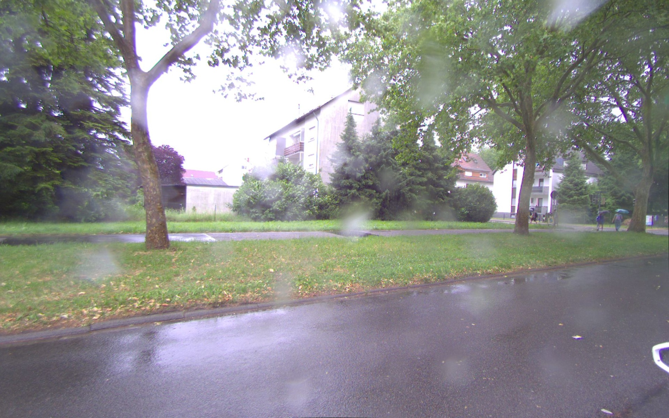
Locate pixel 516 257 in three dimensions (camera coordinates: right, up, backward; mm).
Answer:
(4816, -1194, -9219)

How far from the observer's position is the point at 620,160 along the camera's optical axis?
49.1m

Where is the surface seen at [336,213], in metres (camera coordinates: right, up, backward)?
(-0.04, -0.13, -29.56)

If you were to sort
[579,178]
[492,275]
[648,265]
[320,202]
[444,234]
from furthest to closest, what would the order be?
[579,178]
[320,202]
[444,234]
[648,265]
[492,275]

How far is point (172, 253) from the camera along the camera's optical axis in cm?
746

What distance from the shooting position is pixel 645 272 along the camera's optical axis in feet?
28.3

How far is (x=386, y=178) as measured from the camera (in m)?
30.7

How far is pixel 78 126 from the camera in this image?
61.8 feet

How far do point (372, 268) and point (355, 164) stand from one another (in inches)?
941

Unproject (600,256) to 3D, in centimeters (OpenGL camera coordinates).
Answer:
(870, -143, -1134)

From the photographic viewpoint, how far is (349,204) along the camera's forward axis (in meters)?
29.6

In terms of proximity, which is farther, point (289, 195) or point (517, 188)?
point (289, 195)

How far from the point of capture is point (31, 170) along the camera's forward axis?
54.3ft

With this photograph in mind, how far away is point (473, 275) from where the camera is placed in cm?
782

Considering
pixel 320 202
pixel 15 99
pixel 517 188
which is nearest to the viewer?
pixel 517 188

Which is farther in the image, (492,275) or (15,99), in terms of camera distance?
(15,99)

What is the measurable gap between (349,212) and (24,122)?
21244 mm

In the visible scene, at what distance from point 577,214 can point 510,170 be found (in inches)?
489

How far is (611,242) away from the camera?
14.2 m

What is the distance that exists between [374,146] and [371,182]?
3.39 metres

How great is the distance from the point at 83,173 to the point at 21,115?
4.11 m

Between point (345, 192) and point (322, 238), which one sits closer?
point (322, 238)

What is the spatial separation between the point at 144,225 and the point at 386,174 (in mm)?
24838
